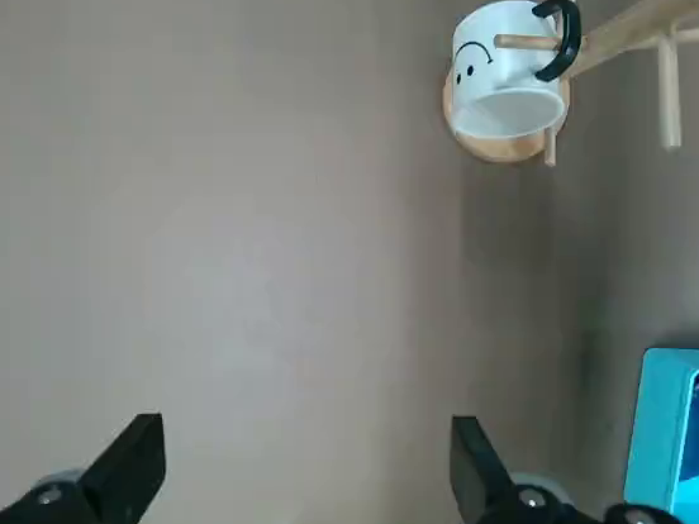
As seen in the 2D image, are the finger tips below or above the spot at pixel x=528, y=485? above
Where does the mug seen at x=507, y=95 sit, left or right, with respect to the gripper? right
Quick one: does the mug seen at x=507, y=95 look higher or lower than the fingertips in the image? higher
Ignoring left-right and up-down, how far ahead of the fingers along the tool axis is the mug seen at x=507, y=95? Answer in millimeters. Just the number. 275
